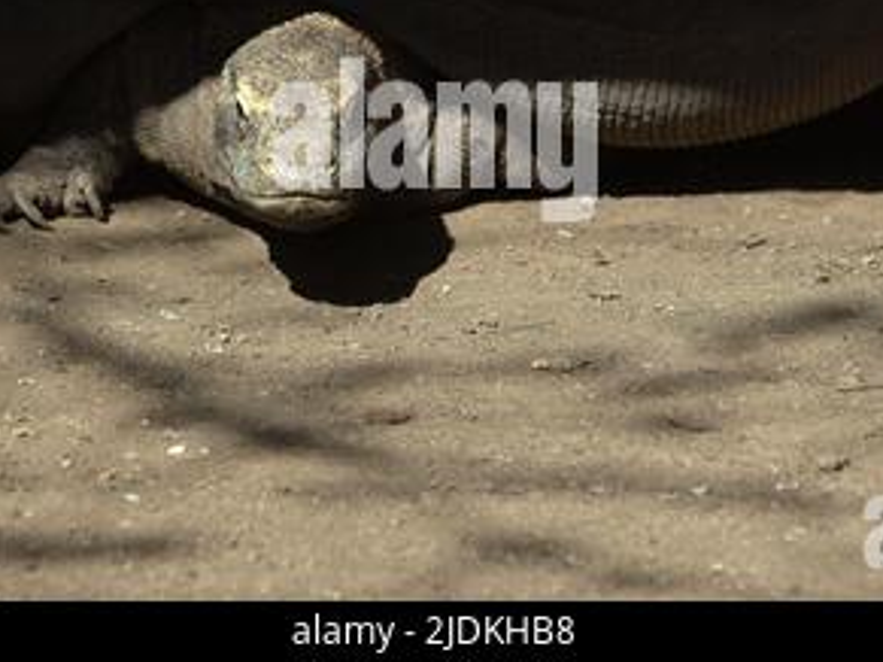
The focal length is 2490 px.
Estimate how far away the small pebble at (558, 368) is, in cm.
472.3
